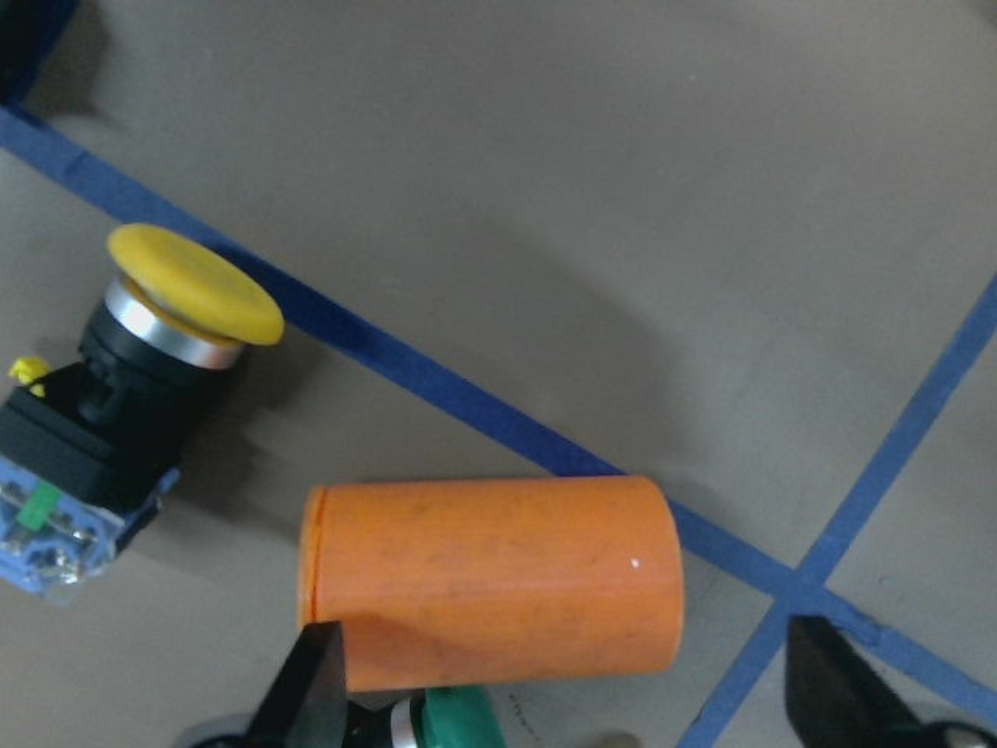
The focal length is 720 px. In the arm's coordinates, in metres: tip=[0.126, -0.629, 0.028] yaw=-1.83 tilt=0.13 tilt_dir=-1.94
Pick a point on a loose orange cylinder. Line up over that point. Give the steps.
Loose orange cylinder: pixel (489, 575)
Where the gripper would land: (558, 636)
Offset right in the image ≈ -0.015 m
Offset up in the image ≈ 0.018 m
Image right, in the arm's axes = (cos(yaw), sin(yaw)) = (cos(-1.83), sin(-1.83)) = (-0.256, -0.967)
Image up, in the arm's axes = (-sin(yaw), cos(yaw)) = (0.967, -0.256)
Move = offset right × image right + offset up × image up = -0.015 × (-0.256, -0.967) + 0.018 × (0.967, -0.256) = (0.021, 0.010) m
New position = tip + move = (0.126, -0.629) + (0.021, 0.010) = (0.147, -0.619) m
Length of the move = √(0.021² + 0.010²) = 0.023 m
Lined up to begin with (within 0.02 m)? 0.023 ≥ 0.02, so no
